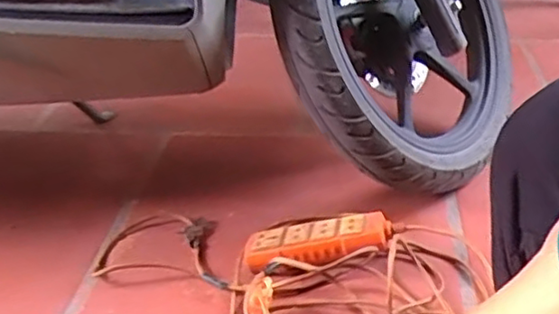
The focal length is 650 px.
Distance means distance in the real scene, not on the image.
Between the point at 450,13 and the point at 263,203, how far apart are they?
0.42m

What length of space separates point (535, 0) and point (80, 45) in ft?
4.79

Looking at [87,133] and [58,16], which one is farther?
[87,133]

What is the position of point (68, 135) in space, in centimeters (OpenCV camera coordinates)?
(-37.6, -3.7, 122.9)

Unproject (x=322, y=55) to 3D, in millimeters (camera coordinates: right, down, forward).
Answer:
(58, -132, 852)

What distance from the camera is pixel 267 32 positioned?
62.82 inches

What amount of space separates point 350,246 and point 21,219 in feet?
1.72

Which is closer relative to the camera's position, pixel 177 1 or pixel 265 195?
pixel 177 1

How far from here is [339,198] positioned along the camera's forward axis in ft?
3.49

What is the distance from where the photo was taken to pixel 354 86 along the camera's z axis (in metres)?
0.88

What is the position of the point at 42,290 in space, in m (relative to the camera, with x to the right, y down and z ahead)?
(-0.339, 0.193, 0.988)

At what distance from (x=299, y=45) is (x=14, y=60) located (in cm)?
33.8

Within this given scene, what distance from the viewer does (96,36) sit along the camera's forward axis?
78.5cm

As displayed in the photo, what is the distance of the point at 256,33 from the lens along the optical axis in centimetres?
158.6

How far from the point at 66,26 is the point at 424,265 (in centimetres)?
55.7

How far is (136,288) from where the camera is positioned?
890 millimetres

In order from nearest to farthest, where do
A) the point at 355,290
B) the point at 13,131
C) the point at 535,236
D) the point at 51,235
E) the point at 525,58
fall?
the point at 535,236 < the point at 355,290 < the point at 51,235 < the point at 13,131 < the point at 525,58

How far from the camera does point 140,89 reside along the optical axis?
0.87m

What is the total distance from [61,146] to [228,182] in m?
0.34

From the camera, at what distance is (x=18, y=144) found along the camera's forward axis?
123.4 centimetres

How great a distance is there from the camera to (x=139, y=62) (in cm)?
83.1

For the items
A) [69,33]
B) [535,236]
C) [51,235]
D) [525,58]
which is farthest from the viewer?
[525,58]

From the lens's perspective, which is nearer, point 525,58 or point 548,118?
point 548,118
